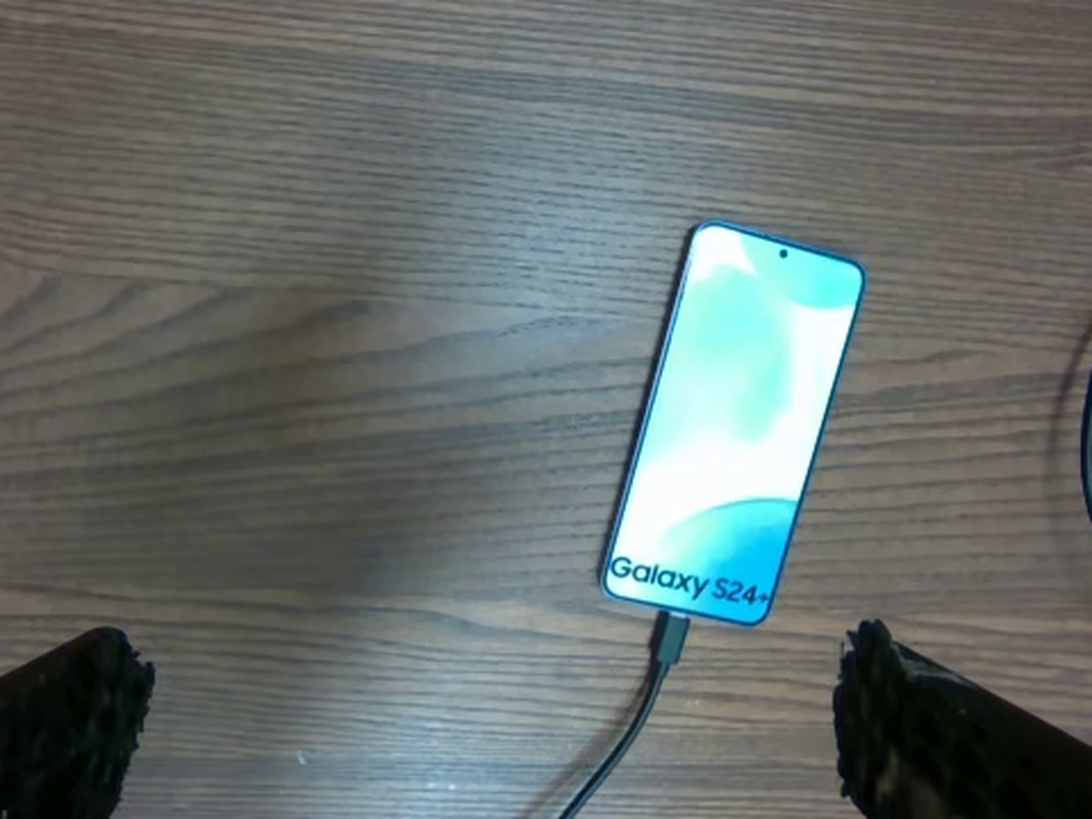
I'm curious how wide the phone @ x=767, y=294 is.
The real-world width of the phone @ x=767, y=294 is close to 2.9 in.
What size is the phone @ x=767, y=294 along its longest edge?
Based on the photo, the length of the phone @ x=767, y=294 is estimated at 6.2 in.
